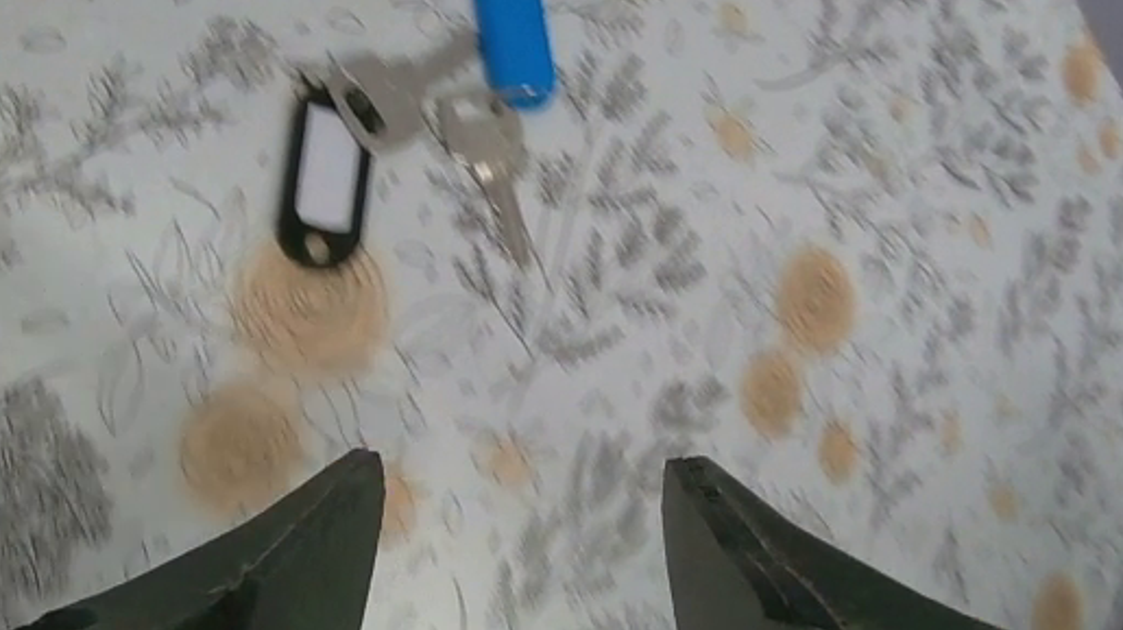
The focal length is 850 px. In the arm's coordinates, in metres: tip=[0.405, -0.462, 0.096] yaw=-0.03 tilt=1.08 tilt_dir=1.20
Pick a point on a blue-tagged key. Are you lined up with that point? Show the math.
Blue-tagged key: at (513, 27)
Where the gripper would land if lowered straight down: (357, 467)
Gap right in the image ≈ 0.039 m
Gap up in the image ≈ 0.124 m
Image right, in the arm's axes = (cos(yaw), sin(yaw)) = (cos(-0.03), sin(-0.03)) = (1.000, -0.030)
Image up, in the arm's axes = (-sin(yaw), cos(yaw)) = (0.030, 1.000)
Move = gap right * image right + gap up * image up = 0.039 * (1.000, -0.030) + 0.124 * (0.030, 1.000) = (0.043, 0.123) m
Target = tip + move = (0.405, -0.462) + (0.043, 0.123) = (0.448, -0.339) m
Length of the move = sqrt(0.043^2 + 0.123^2) = 0.130 m
Lined up (within 0.02 m)? 0.130 >= 0.02, so no
